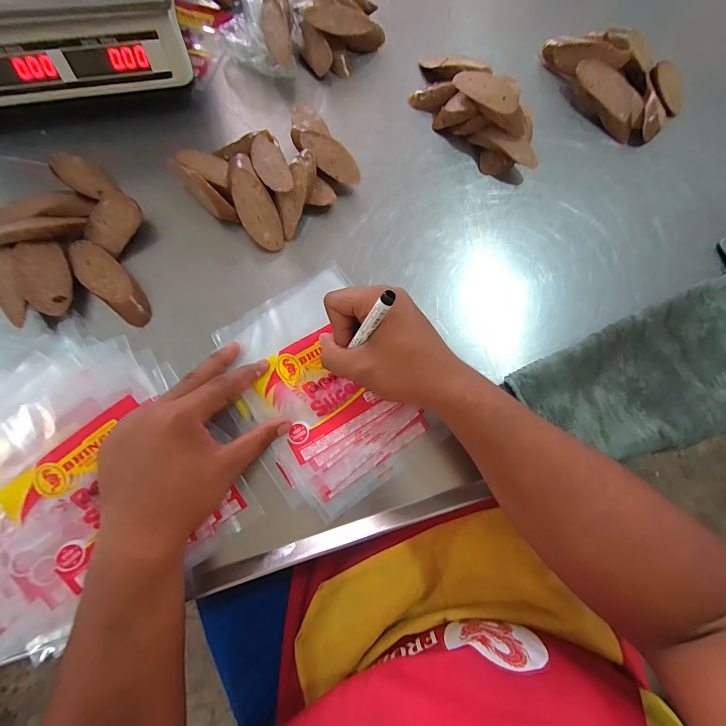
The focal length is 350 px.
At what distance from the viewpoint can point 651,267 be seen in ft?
1.400

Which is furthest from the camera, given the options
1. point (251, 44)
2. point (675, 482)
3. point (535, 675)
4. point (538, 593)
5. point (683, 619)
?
point (675, 482)

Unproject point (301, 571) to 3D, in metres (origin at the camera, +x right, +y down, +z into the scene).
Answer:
(-0.067, 0.228, 0.382)

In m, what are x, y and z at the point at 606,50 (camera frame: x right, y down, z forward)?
(0.315, -0.404, 0.452)

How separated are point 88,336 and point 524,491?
43.2 centimetres

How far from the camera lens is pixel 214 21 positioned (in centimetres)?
46.4

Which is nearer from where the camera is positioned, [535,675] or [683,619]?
[683,619]

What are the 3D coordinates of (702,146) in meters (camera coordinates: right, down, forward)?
(0.478, -0.305, 0.492)

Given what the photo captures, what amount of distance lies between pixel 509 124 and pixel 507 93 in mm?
35

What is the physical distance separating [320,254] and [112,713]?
40.8cm

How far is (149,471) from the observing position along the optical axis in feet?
0.858

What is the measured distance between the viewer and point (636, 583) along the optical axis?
24.3 centimetres

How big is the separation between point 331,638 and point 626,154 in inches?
26.69

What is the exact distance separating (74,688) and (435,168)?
0.572m

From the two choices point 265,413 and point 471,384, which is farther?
point 265,413

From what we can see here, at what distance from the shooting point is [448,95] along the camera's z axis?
441mm

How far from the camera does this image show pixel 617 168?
0.454 metres

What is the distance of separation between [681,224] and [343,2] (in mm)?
518

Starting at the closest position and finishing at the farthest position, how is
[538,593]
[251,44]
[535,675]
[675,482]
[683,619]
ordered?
[683,619] < [535,675] < [538,593] < [251,44] < [675,482]

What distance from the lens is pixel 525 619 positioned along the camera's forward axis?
350mm

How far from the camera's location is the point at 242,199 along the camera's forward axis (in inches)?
14.77

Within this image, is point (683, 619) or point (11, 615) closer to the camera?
point (683, 619)

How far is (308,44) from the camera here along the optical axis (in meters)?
0.448
